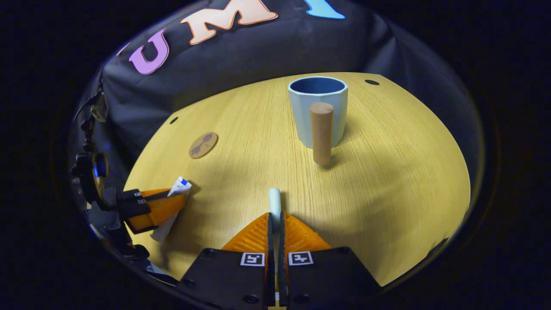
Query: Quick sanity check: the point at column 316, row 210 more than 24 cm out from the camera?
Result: no
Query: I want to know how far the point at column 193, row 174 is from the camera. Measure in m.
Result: 0.23 m from the camera.
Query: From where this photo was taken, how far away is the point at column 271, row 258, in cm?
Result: It's about 6 cm away.
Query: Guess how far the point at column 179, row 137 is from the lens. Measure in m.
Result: The camera is 0.35 m from the point at column 179, row 137.
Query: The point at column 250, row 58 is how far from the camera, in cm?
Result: 40 cm, roughly.
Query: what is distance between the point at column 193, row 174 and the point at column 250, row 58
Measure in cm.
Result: That's roughly 51 cm.
